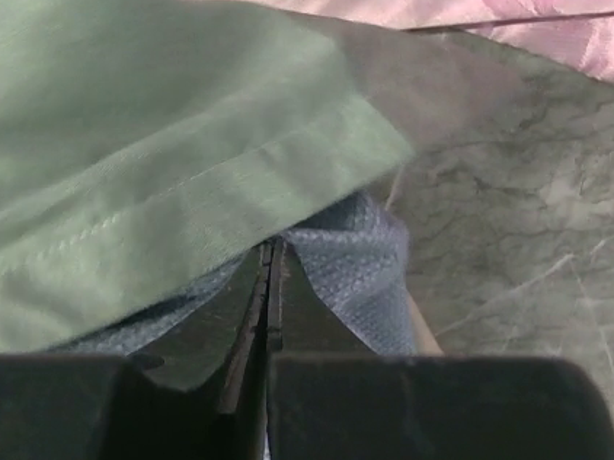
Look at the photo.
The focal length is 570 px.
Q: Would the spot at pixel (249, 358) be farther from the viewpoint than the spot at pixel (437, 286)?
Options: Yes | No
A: No
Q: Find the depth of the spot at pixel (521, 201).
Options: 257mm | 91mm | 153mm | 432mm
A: 257mm
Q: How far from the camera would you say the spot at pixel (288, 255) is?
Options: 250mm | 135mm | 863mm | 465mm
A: 135mm
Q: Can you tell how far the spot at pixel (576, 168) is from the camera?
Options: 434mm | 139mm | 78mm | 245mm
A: 245mm
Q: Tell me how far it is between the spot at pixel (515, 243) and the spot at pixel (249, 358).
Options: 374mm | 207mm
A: 207mm
